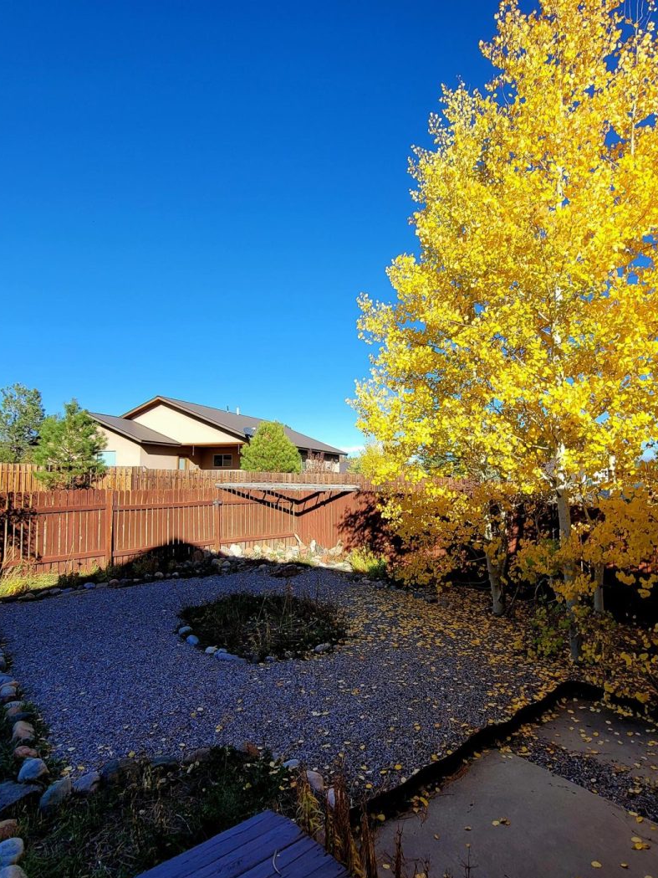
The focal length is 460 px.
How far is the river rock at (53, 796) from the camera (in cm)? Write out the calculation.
Endpoints: (39, 807), (72, 781)
Actual size ≈ 23.8 cm
Apparent size = √((72 − 39)² + (807 − 781)²) = 42 px
Distance from the camera = focal length × actual size / apparent size = 460 × 23.8 / 42 = 260.7 cm
